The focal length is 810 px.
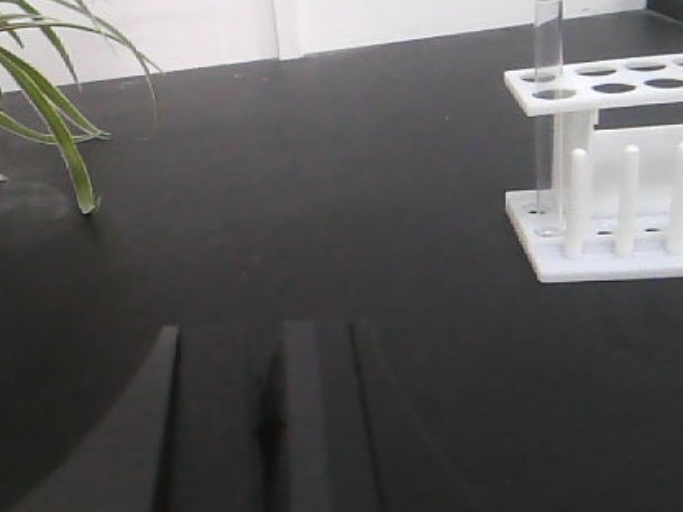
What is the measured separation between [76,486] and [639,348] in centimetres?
37.3

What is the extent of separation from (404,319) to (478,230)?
111 mm

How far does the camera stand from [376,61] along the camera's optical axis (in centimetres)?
89.3

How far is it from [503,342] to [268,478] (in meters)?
0.348

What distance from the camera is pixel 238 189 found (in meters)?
0.613

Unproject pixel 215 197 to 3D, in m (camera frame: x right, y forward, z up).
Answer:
(-0.094, 0.600, 0.043)

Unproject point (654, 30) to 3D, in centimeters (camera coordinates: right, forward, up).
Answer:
(34.2, 91.6, 25.0)

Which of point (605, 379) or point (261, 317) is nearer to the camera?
point (605, 379)

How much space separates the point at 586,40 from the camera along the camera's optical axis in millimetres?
905

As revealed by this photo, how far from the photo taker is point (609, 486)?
13.25 inches

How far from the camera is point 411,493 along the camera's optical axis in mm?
83

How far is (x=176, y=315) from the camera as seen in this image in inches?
18.09

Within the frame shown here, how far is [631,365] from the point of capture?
1.316 feet

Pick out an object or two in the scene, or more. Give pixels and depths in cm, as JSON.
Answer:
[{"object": "rack", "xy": [673, 160], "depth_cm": 47.1}]

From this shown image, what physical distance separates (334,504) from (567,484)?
0.918 feet

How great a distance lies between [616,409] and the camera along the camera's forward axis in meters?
0.374

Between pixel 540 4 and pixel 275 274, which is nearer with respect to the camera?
pixel 540 4

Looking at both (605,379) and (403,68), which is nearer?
(605,379)
